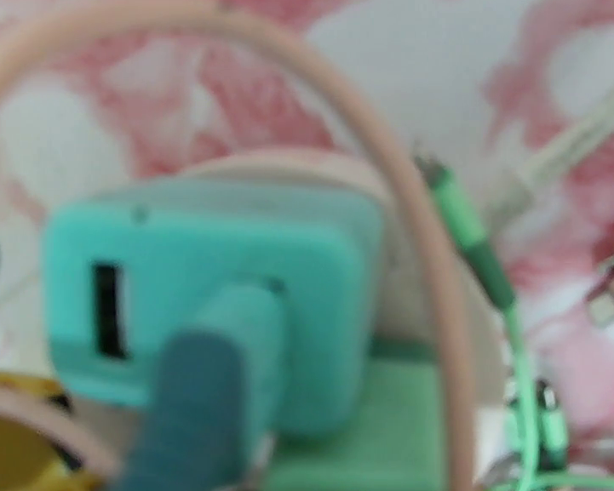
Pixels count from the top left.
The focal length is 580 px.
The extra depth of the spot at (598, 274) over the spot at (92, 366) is 5.9 centimeters.
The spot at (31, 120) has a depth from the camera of 14.2 centimeters.
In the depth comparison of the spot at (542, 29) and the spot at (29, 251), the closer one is the spot at (542, 29).
